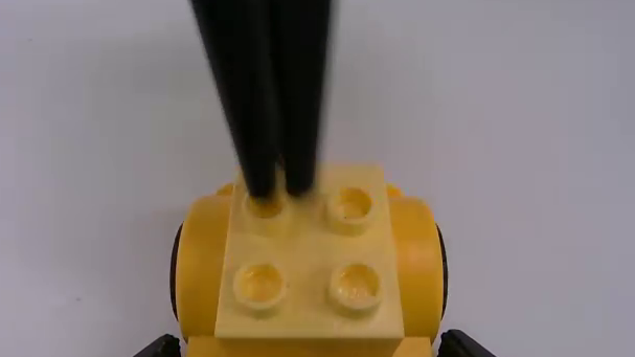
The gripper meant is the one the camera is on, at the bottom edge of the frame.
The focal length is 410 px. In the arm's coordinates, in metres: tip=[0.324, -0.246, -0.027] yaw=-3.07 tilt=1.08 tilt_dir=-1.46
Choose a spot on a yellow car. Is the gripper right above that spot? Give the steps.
Yellow car: at (313, 268)
Going straight down, the gripper lands at: (311, 356)
Gap right in the image ≈ 0.002 m
Gap up in the image ≈ 0.007 m
Image right, in the arm's axes = (cos(yaw), sin(yaw)) = (cos(-3.07), sin(-3.07)) = (-0.997, -0.072)
Image up, in the arm's axes = (-sin(yaw), cos(yaw)) = (0.072, -0.997)
Move = gap right × image right + gap up × image up = 0.002 × (-0.997, -0.072) + 0.007 × (0.072, -0.997) = (-0.001, -0.007) m
Goal = tip + move = (0.324, -0.246) + (-0.001, -0.007) = (0.323, -0.253) m
Distance to move = √((-0.001)² + (-0.007)²) = 0.007 m
Lined up (within 0.02 m)? 0.007 < 0.02, so yes
